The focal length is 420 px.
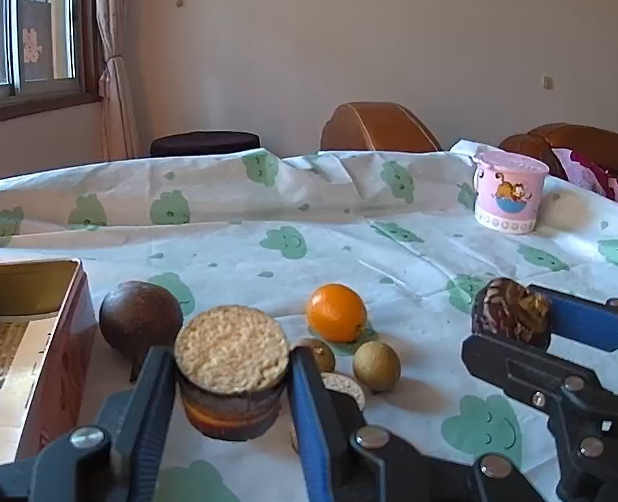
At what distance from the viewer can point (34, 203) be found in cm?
38.9

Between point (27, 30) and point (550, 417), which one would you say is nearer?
point (550, 417)

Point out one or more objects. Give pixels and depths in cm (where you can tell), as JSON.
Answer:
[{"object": "pink cartoon cup", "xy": [507, 192], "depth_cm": 46.2}, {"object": "stem", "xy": [136, 370]}]

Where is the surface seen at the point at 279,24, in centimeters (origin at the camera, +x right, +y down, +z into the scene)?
(-13.2, -139.8, 230.6)

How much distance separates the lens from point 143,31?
7.368ft

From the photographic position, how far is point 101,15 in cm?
185.0

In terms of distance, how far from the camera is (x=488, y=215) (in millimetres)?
494

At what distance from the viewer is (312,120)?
255.9 cm

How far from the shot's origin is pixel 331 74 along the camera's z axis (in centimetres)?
244.6

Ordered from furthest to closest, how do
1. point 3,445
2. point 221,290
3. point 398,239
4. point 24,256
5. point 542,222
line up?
point 542,222 > point 398,239 > point 24,256 > point 221,290 > point 3,445

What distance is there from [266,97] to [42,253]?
235.4 cm

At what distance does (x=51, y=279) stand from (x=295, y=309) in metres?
0.173

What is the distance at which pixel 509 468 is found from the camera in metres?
0.070

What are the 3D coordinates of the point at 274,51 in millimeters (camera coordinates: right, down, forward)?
(-173, -1234, 2374)

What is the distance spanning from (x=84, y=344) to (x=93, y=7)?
2.434 meters

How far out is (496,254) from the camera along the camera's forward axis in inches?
16.26

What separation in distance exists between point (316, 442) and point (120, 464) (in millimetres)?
40

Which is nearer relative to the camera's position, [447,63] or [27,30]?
[27,30]
